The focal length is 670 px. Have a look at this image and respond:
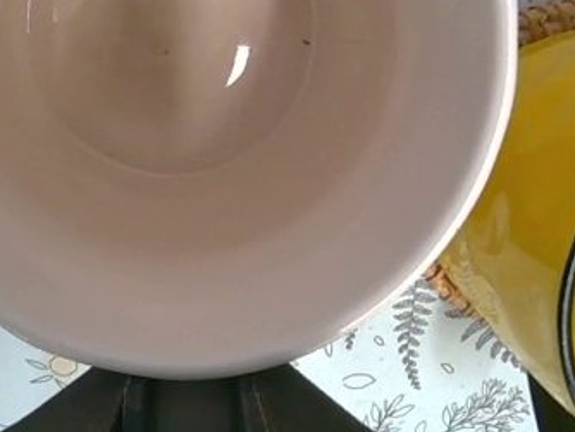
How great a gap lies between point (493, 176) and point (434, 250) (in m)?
0.061

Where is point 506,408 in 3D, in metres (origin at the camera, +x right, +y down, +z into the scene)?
(0.073, 0.065, 0.231)

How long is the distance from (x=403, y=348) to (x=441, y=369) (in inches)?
0.60

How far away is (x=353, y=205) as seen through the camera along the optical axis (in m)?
0.109

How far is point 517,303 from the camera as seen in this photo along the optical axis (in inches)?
5.42

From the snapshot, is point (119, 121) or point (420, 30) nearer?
point (420, 30)

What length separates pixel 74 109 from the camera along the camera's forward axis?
5.19 inches

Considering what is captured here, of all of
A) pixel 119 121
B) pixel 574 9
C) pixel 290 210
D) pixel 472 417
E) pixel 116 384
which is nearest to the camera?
pixel 116 384

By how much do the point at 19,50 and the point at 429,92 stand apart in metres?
0.073

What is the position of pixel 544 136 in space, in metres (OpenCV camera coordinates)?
(0.050, -0.016, 0.139)

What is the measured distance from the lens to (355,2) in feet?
0.398

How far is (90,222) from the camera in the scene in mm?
112

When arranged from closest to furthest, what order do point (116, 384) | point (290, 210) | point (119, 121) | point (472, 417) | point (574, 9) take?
point (116, 384)
point (290, 210)
point (119, 121)
point (574, 9)
point (472, 417)

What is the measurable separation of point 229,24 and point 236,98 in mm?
15

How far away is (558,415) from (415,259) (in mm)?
116

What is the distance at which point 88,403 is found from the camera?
87 mm

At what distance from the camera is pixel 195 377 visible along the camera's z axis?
0.321 ft

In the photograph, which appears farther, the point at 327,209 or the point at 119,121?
the point at 119,121

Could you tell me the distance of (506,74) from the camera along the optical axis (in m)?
0.092

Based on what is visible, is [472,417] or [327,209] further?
[472,417]

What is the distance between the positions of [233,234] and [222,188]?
0.055 ft

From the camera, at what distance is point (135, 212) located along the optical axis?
0.121 m

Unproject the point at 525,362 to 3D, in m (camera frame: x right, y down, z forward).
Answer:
(0.050, 0.031, 0.148)
